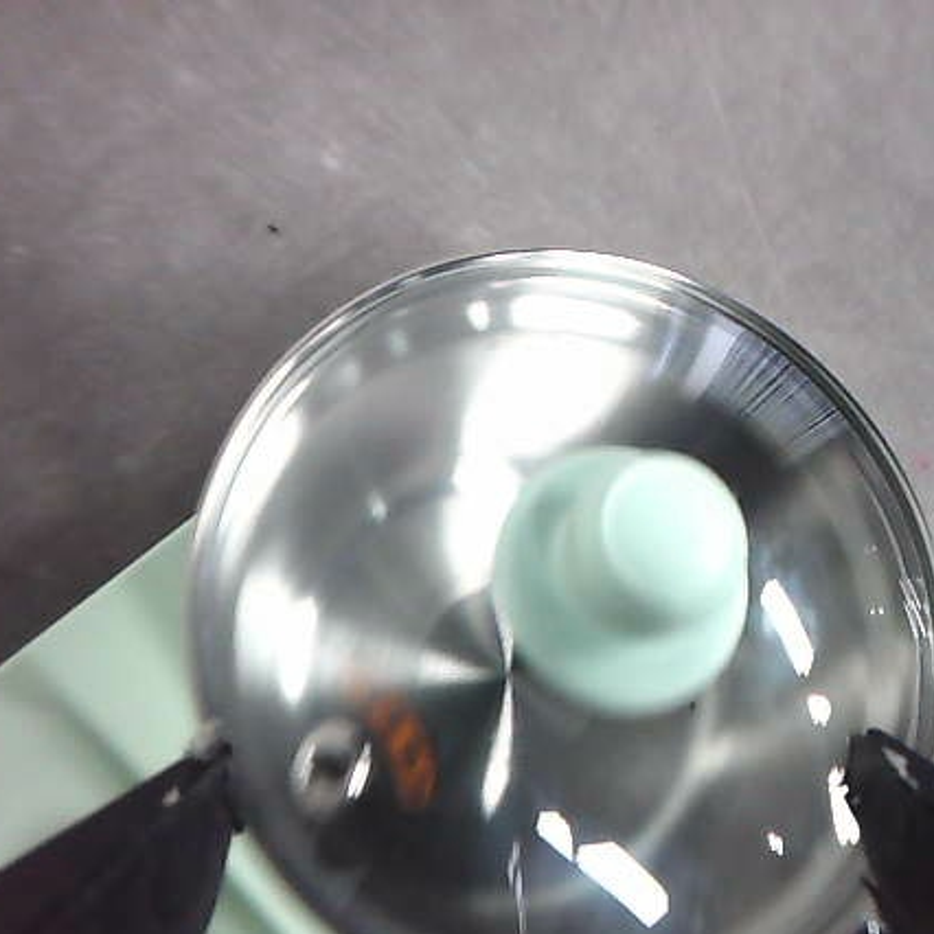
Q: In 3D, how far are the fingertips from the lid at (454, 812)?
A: The lid at (454, 812) is located 3.0 in from the end effector's fingertips.
